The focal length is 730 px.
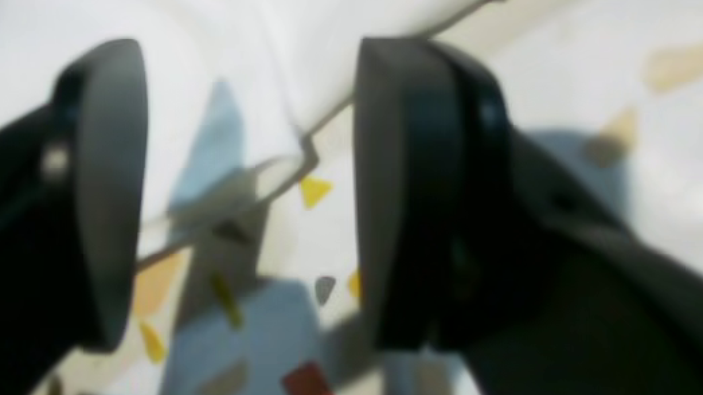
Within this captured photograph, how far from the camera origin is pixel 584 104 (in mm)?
131

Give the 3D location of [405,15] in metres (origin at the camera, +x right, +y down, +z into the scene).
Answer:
(0.010, -0.036, 0.144)

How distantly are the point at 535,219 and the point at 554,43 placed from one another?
0.195 ft

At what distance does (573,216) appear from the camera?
0.282 ft

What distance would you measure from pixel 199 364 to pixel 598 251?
108mm

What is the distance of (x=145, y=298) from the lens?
0.550ft

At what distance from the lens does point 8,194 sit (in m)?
0.08

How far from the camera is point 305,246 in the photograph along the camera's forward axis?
0.15 m

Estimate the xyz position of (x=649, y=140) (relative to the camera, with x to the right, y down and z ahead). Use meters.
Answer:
(0.049, -0.010, 0.126)

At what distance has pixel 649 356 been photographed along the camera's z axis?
0.07 meters

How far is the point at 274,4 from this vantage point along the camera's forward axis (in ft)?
0.51

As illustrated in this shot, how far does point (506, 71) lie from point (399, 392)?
0.207 feet

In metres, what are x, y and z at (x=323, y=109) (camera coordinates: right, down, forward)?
(-0.006, -0.018, 0.150)

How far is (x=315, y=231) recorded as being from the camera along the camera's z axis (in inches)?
5.93

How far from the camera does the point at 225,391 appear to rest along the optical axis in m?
0.16

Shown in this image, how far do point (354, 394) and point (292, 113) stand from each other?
0.190 ft

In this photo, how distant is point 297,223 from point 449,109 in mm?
71
